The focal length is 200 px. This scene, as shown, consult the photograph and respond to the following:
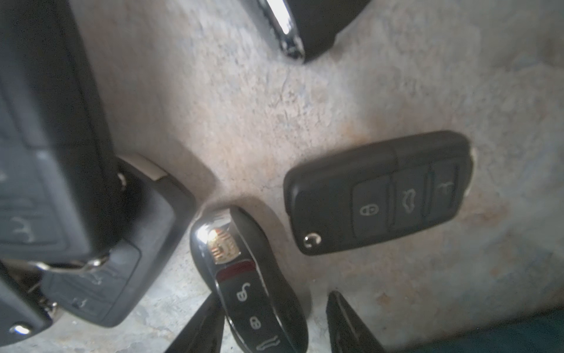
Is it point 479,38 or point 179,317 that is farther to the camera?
point 179,317

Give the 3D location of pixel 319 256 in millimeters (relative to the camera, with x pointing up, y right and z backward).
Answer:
(-33, 22, -98)

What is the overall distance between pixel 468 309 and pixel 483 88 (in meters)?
0.115

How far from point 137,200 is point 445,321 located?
0.172m

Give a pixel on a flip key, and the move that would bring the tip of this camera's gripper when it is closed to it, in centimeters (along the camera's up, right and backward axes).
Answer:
(378, 192), offset (4.8, 3.5, 2.8)

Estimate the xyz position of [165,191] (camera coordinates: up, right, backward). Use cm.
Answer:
(-0.2, -3.7, -6.6)

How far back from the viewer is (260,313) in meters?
0.080

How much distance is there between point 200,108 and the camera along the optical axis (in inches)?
2.87

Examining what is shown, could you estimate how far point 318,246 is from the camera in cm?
7.3

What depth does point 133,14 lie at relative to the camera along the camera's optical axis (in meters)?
0.063

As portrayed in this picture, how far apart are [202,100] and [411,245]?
0.374 feet

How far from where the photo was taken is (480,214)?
3.80 inches

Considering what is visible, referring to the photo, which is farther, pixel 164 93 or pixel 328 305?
pixel 328 305

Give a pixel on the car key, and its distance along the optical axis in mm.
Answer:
(250,275), 76 mm

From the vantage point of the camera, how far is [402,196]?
2.69 inches

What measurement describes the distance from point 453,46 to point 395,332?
13.7 cm

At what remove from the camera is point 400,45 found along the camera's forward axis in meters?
0.071

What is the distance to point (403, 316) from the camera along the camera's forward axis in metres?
0.114
